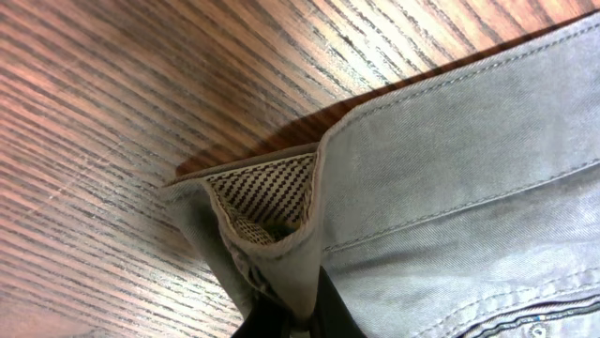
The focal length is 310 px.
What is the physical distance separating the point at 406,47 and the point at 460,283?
0.283 ft

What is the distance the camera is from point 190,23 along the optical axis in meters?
0.07

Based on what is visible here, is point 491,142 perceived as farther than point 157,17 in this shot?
Yes

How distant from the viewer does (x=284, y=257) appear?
2.92 inches

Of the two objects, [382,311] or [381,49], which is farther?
[382,311]

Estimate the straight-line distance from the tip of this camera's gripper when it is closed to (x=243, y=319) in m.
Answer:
0.02

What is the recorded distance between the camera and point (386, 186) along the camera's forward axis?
90 millimetres

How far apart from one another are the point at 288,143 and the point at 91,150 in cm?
4.8

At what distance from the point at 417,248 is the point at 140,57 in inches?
3.76

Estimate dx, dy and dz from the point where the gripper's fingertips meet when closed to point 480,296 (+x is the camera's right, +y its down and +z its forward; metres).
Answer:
(0.070, 0.015, 0.021)

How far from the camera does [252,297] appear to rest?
0.09 meters

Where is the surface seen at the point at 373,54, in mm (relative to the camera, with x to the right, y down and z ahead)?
(18, -28, 75)

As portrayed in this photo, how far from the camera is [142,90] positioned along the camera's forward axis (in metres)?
0.07

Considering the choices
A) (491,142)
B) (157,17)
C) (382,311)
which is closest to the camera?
(157,17)

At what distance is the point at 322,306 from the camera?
6.6cm

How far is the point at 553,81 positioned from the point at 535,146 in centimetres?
1.9

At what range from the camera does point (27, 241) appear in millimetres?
80

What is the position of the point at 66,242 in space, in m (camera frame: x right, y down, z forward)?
(-0.063, 0.020, 0.081)

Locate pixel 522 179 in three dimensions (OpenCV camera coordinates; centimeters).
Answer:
(6.9, 0.3, 9.4)

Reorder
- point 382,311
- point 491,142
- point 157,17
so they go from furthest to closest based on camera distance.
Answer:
1. point 382,311
2. point 491,142
3. point 157,17

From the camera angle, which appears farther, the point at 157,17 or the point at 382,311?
the point at 382,311

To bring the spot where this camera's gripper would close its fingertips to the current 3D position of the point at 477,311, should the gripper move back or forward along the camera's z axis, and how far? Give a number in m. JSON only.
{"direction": "forward", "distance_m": 0.025}

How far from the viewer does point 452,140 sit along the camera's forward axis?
0.09m

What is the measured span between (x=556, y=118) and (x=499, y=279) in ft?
0.20

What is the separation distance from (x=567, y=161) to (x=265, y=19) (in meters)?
0.10

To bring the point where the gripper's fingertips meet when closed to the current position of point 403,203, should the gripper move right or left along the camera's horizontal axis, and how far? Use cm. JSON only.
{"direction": "right", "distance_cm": 3.2}

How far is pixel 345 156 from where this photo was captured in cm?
8.4
